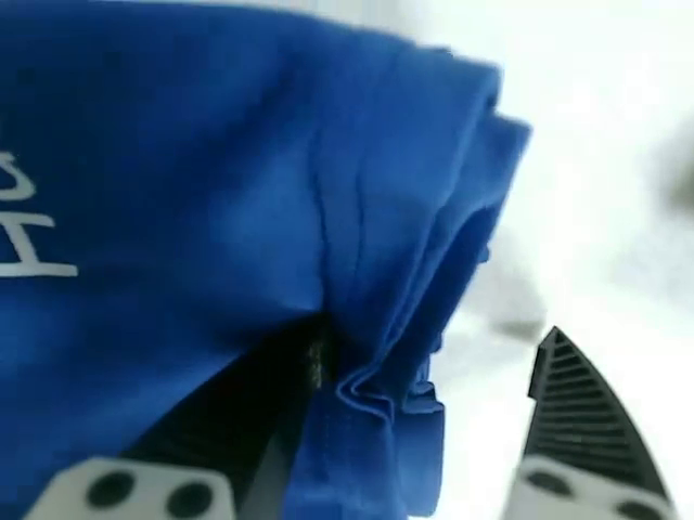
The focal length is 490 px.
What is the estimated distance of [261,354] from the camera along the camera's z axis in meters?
0.111

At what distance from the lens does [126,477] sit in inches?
2.90

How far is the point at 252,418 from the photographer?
92 mm

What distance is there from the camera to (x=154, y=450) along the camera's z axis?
83mm

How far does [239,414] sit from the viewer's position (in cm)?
9.3

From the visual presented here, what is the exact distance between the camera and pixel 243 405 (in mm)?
95

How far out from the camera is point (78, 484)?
7.2 centimetres

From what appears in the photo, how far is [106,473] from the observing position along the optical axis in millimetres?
74

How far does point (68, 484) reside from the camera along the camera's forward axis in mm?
72
